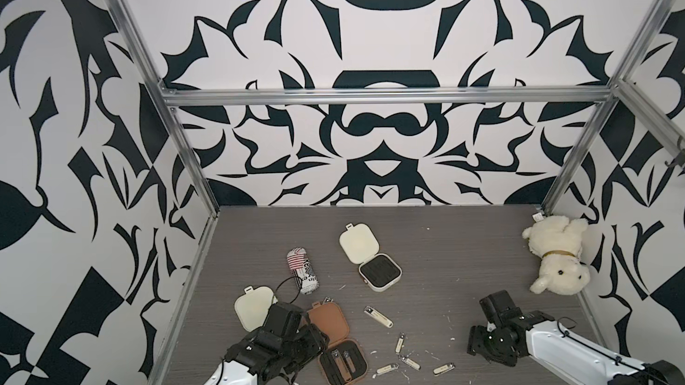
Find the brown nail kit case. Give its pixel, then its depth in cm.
(343, 365), 86.7 cm
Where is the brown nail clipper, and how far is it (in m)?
(335, 354), 0.882 m
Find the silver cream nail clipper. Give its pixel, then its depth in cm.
(378, 316), 96.4 cm
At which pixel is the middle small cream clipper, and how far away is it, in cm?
(412, 363), 88.0 cm
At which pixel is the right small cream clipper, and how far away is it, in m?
(443, 368), 0.871 m
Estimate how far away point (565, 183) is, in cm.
116.4
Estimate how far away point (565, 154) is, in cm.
111.4
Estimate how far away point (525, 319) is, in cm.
65.6
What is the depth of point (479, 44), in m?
0.86
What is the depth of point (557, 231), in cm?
103.9
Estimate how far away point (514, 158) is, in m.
1.13
